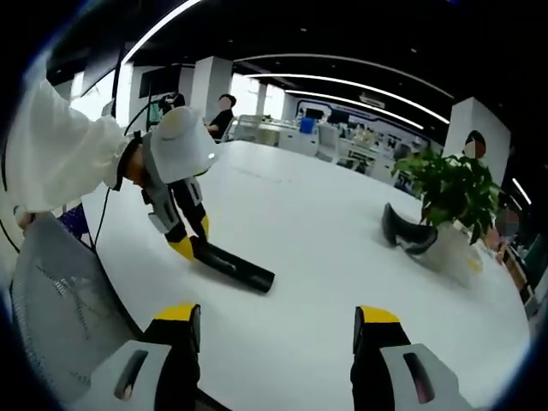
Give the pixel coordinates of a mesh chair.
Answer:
(60, 291)

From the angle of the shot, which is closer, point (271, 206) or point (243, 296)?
point (243, 296)

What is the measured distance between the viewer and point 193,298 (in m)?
0.22

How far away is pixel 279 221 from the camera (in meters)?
0.42

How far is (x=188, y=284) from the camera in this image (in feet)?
0.77

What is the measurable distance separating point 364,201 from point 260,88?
17.605ft

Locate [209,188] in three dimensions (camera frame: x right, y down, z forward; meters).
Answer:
(-0.198, -0.094, 0.513)

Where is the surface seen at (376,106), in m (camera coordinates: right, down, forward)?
(2.870, -3.227, 3.803)

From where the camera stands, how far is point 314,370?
15.6cm

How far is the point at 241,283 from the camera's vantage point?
0.26 metres

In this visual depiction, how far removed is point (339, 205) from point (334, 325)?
401 millimetres

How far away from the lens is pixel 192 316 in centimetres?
8.6

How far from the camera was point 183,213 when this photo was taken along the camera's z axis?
0.812 ft

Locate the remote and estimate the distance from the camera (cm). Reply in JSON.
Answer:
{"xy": [236, 267], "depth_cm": 24.8}

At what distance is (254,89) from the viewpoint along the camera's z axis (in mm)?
4181

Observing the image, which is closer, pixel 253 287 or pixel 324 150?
pixel 253 287

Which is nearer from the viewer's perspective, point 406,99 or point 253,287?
point 253,287

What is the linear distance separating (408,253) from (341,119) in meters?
5.24

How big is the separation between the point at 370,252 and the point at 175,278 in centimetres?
38.9
